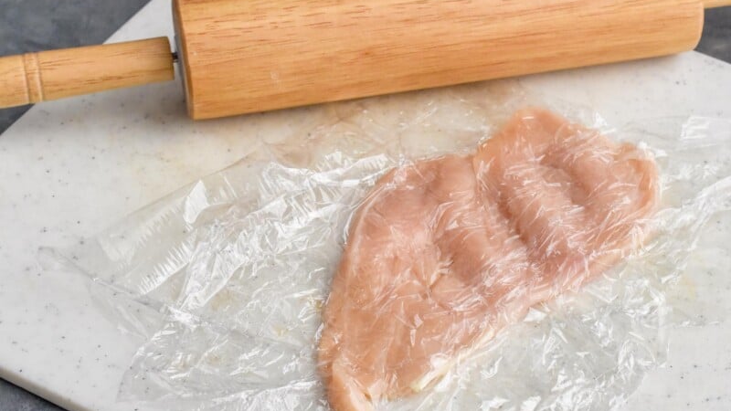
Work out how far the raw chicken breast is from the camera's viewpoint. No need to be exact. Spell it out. Seven hundred eighty-eight millimetres
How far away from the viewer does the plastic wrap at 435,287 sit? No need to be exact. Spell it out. Seven hundred eighty-two millimetres
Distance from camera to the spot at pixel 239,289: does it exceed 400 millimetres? Yes
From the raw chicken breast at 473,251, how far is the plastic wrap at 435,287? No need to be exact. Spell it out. Twenty-four millimetres
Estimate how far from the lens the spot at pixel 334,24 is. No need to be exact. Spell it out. Eight hundred twenty-five millimetres
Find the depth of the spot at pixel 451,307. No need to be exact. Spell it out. Seven hundred seventy-five millimetres
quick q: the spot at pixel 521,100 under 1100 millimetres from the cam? Yes
